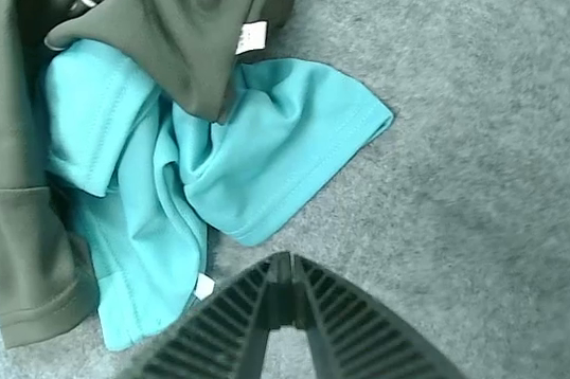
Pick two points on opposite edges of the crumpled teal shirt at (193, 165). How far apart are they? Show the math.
Actual size ≈ 12.7 cm
Edge pixels: (85, 41), (260, 242)
Apparent size = sqrt((260 - 85)^2 + (242 - 41)^2) = 267 px
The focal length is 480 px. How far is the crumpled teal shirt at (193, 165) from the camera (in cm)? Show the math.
Distance = focal length * actual size / apparent size = 480 * 12.7 / 267 = 22.8 cm
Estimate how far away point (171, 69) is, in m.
0.209
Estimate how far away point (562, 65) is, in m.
0.271
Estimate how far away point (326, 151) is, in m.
0.262
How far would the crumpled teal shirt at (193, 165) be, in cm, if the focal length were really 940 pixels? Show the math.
Distance = focal length * actual size / apparent size = 940 * 12.7 / 267 = 44.7 cm
